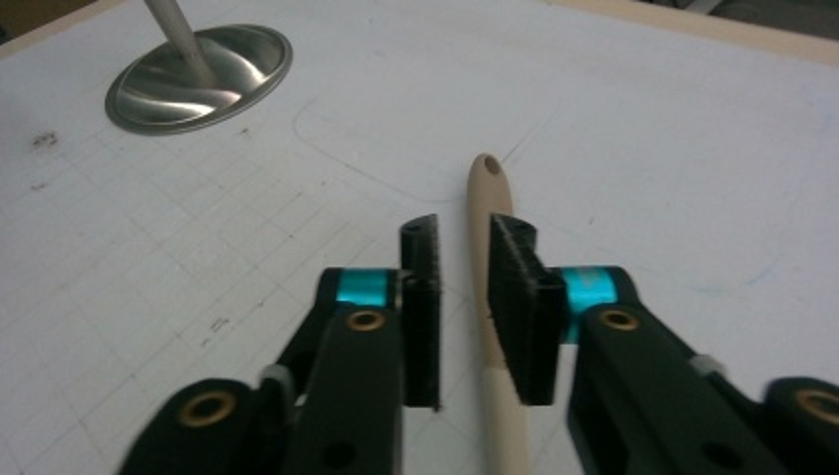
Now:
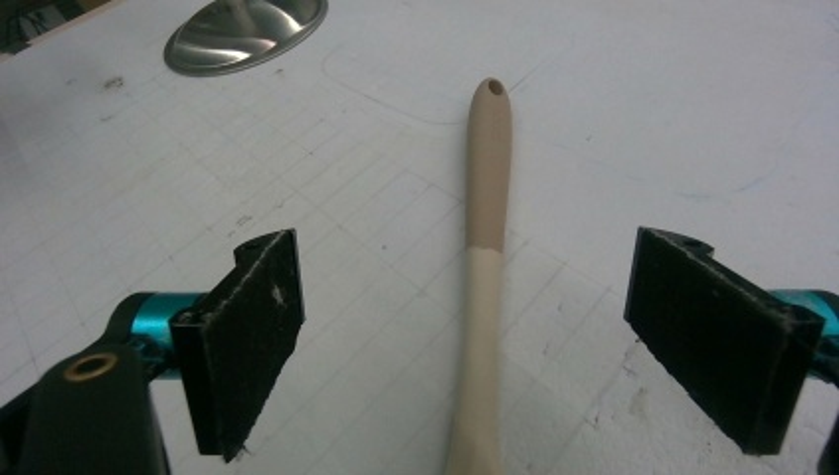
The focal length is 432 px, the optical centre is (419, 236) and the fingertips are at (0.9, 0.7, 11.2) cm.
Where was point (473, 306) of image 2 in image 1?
[496, 432]
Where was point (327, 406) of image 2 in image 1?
out of view
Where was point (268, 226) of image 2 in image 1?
[250, 331]
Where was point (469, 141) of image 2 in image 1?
[470, 226]
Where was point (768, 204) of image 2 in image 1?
[779, 299]
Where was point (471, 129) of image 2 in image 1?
[471, 212]
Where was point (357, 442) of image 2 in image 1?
out of view
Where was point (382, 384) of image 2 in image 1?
out of view
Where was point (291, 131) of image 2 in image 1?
[266, 208]
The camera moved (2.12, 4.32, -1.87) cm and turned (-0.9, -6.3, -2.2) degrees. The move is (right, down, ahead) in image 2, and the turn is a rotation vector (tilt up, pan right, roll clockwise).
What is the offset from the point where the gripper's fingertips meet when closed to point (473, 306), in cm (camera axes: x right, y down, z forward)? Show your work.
Same point in image 1: (496, 432)
Lens distortion: small
Without the rotation = (496, 432) rotated by (0.9, 6.3, 2.2) degrees = (538, 432)
Parallax in y = 432 - 306 = 126 px
Pixels from centre = 432 - 236 = 196 px
Depth = (focal length * move down - pixels from centre * move ahead) / parallax = (432 * 4.32 - 196 * (-1.87)) / 126 = (1866.24 - (-366.52)) / 126 = 2232.76 / 126 = 17.7 cm
Right of the camera = (x - centre x) * depth / focal length = (473 - 419) * 17.7 / 432 = 2.2 cm
Down from the camera = (y - centre y) * depth / focal length = (306 - 236) * 17.7 / 432 = 2.9 cm
Offset = (right, down, depth) - fingertips = (2.2, 2.9, 17.7) - (0.9, 0.7, 11.2) = (1.3, 2.2, 6.5) cm
Between the fingers? no
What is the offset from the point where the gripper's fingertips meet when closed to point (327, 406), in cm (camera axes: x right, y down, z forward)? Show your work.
Same point in image 1: out of view, so can't triangulate
Estimated depth ≈ 16.2 cm
Right of the camera = (x - centre x) * depth / focal length = (327 - 419) * 16.2 / 432 = -3.4 cm
Down from the camera = (y - centre y) * depth / focal length = (406 - 236) * 16.2 / 432 = 6.4 cm
Offset = (right, down, depth) - fingertips = (-3.4, 6.4, 16.2) - (0.9, 0.7, 11.2) = (-4.3, 5.7, 5.0) cm
Between the fingers? no
